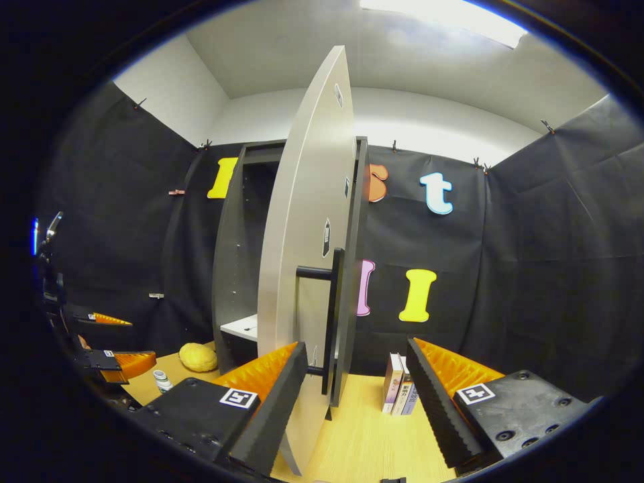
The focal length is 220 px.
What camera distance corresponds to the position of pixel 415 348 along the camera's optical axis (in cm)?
11.2

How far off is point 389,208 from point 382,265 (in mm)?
263

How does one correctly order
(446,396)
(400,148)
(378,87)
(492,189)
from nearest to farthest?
(446,396), (492,189), (400,148), (378,87)

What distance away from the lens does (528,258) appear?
1.527 ft

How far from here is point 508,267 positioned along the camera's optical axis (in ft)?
1.84

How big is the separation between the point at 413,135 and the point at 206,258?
1.22 meters

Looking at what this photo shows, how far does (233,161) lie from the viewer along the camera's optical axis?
38.30 inches

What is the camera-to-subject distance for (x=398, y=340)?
2.425 ft

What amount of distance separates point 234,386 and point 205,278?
928 mm

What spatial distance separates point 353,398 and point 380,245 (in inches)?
25.11

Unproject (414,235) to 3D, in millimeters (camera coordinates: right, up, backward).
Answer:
(360, 27, -778)

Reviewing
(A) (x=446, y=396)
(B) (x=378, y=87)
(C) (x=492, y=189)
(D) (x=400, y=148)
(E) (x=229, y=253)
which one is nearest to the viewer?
(A) (x=446, y=396)

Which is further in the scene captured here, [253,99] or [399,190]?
[253,99]

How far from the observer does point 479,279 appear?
2.303 ft

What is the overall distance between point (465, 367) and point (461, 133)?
1302mm

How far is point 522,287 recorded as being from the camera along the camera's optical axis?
46.8cm

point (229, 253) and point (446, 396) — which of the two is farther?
point (229, 253)

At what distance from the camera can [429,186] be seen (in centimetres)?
78.6

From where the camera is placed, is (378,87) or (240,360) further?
(378,87)

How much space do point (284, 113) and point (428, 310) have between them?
146.9cm

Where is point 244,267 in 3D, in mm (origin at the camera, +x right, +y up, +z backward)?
(-238, -86, -616)

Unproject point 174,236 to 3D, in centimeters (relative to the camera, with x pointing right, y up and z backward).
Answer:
(-74.5, 3.4, -88.7)

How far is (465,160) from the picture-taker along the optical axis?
805 mm
